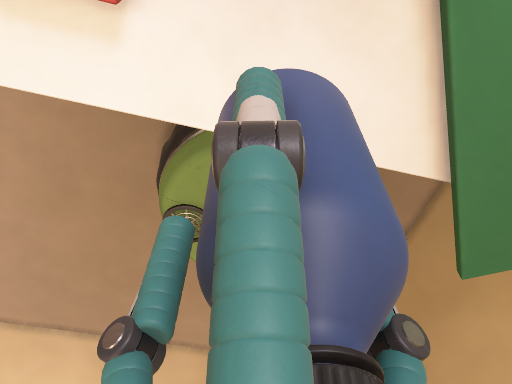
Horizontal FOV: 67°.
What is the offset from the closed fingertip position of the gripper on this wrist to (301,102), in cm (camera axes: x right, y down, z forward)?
(1.2, -3.2, -1.5)

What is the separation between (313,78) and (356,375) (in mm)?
100

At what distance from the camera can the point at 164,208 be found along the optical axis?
3.329 feet

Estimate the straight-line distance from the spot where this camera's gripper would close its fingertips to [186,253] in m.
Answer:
0.033

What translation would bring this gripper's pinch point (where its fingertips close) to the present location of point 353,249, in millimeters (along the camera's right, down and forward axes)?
(19, 8, -52)

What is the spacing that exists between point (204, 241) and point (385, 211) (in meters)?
0.043

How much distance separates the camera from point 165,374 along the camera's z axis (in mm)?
1748

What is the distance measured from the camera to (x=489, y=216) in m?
0.353

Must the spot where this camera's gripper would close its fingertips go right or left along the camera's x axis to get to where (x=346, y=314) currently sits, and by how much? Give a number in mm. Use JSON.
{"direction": "right", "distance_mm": 17}

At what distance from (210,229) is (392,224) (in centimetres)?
4.3

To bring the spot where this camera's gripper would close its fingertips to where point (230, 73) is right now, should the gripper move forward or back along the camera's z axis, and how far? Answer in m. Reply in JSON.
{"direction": "forward", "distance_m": 0.153}

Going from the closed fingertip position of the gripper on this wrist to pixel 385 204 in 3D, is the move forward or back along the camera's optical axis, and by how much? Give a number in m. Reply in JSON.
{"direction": "back", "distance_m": 0.042}

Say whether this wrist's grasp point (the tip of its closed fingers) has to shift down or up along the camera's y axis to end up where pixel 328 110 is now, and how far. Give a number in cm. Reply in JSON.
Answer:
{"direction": "up", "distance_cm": 3.0}

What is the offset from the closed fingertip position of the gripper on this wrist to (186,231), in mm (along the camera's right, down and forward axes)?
(-28, 10, 11)

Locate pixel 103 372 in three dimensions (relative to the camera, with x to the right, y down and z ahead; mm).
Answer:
(-42, 50, 106)

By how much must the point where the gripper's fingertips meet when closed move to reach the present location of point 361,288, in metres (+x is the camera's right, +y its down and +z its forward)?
(0.020, 0.016, -0.052)

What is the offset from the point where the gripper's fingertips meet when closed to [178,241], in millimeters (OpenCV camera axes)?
(-30, 13, 5)

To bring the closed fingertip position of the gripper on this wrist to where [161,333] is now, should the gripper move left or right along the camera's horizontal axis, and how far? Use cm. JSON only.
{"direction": "left", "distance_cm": 3.0}

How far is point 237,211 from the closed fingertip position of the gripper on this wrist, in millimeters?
75

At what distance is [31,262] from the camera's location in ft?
4.909
